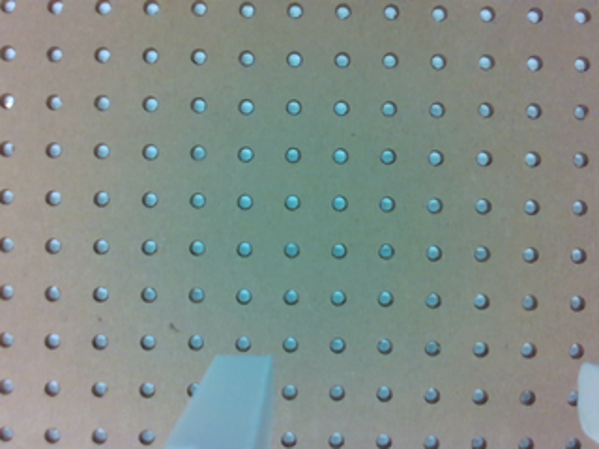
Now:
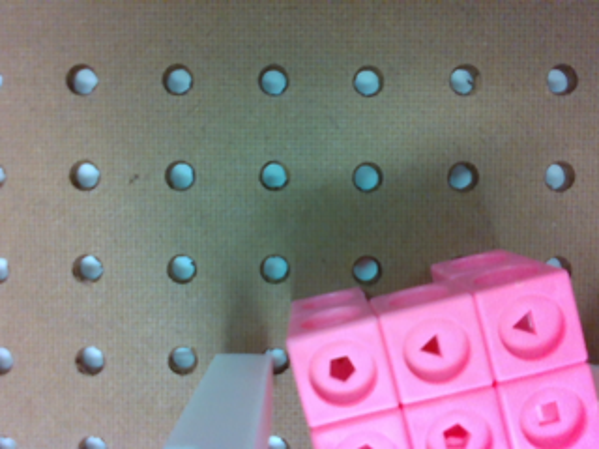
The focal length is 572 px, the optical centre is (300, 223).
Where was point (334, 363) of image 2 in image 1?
out of view
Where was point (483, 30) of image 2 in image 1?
out of view
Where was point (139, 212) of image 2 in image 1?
out of view
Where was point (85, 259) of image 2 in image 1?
out of view
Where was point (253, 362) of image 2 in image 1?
moved
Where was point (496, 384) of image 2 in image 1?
out of view
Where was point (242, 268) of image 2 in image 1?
out of view
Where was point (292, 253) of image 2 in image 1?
out of view
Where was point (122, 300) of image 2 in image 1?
out of view
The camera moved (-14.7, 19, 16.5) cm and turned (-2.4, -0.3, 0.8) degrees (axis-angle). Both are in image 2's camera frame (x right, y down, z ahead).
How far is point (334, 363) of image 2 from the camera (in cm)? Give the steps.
In image 1: out of view, so can't triangulate
Depth by eye: about 12.0 cm
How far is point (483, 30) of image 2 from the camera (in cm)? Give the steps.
In image 1: out of view, so can't triangulate
Depth by eye: about 15.1 cm
